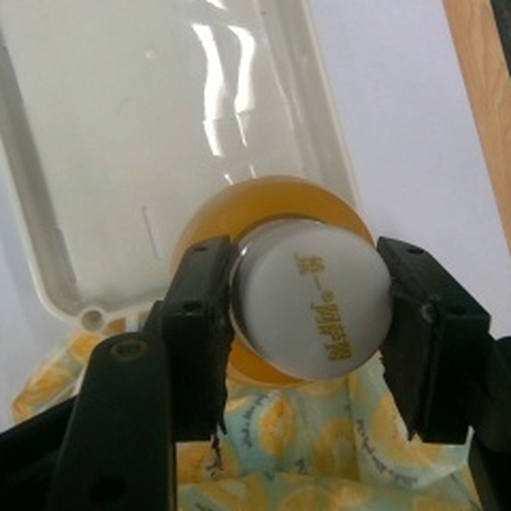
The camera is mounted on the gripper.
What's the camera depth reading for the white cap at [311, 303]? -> 9.0 cm.
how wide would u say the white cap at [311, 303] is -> 3.1 cm.
